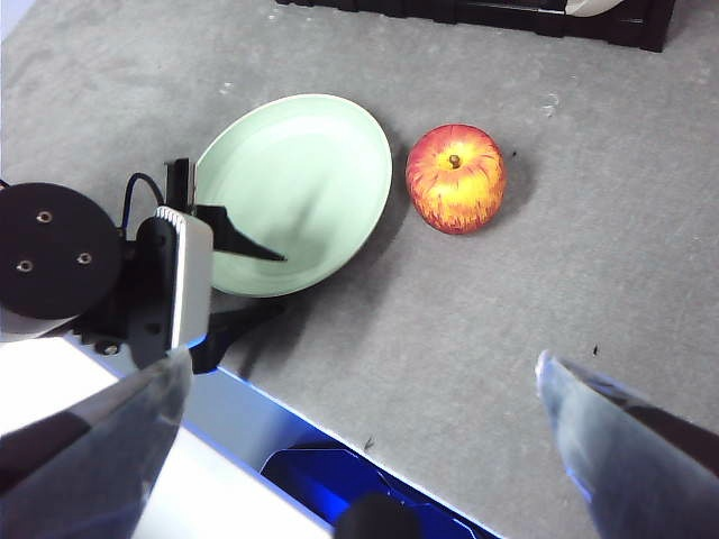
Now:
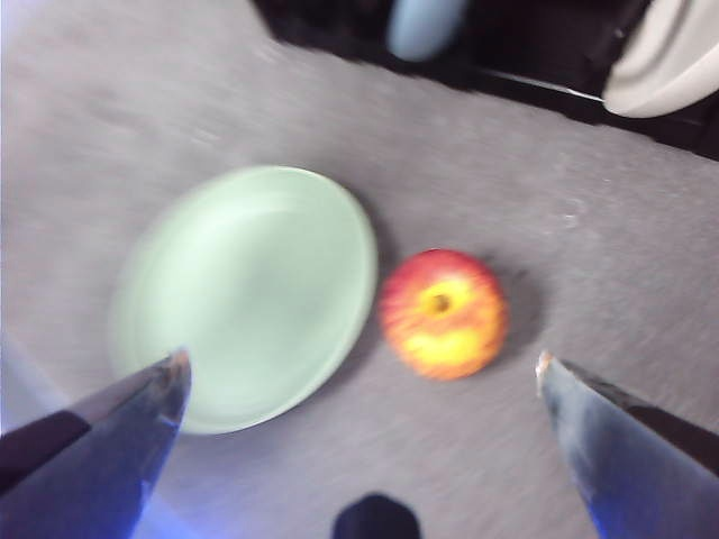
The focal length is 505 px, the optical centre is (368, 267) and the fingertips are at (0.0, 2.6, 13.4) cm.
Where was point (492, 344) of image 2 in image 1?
[497, 189]
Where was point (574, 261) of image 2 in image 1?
[554, 138]
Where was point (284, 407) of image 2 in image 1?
[328, 271]
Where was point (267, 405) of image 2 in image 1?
[310, 272]
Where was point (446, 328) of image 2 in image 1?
[459, 176]
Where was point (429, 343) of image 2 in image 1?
[446, 189]
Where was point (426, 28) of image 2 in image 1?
out of view
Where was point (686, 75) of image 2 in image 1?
out of view
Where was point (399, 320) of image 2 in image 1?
[421, 177]
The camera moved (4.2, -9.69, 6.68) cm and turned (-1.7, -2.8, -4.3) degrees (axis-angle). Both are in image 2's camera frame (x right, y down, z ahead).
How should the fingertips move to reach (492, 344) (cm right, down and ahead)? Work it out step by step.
Same point in image 1: (497, 189)
Lens distortion: small
Corrected for the turn = (497, 189) rotated by (1.7, 2.8, 4.3) degrees = (531, 183)
Shift in y = 183 − 344 = -161 px
Pixels from centre = 183 − 267 = -84 px
Depth = (focal length × move down − pixels from centre × move ahead) / shift = (505 × (-9.69) − (-84) × 6.68) / (-161) = (-4893.45 − (-561.12)) / (-161) = -4332.33 / (-161) = 26.9 cm
Right of the camera = (x − centre x) × depth / focal length = (492 − 368) × 26.9 / 505 = 6.6 cm
Down from the camera = (y − centre y) × depth / focal length = (344 − 267) × 26.9 / 505 = 4.1 cm
From the fingertips = (right, down, depth) − fingertips = (6.6, 4.1, 26.9) − (0.0, 2.6, 13.4) = (6.6, 1.5, 13.5) cm
If I closed now, would that point be between the fingertips? no
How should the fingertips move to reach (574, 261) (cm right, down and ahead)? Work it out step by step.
Same point in image 1: (554, 138)
Lens distortion: small
Corrected for the turn = (554, 138) rotated by (1.7, 2.8, 4.3) degrees = (594, 135)
Shift in y = 135 − 261 = -126 px
Pixels from centre = 135 − 267 = -132 px
Depth = (focal length × move down − pixels from centre × move ahead) / shift = (505 × (-9.69) − (-132) × 6.68) / (-126) = (-4893.45 − (-881.76)) / (-126) = -4011.69 / (-126) = 31.8 cm
Right of the camera = (x − centre x) × depth / focal length = (574 − 368) × 31.8 / 505 = 13.0 cm
Down from the camera = (y − centre y) × depth / focal length = (261 − 267) × 31.8 / 505 = -0.4 cm
From the fingertips = (right, down, depth) − fingertips = (13.0, -0.4, 31.8) − (0.0, 2.6, 13.4) = (13.0, -3.0, 18.4) cm
If I closed now, would that point be between the fingertips? no
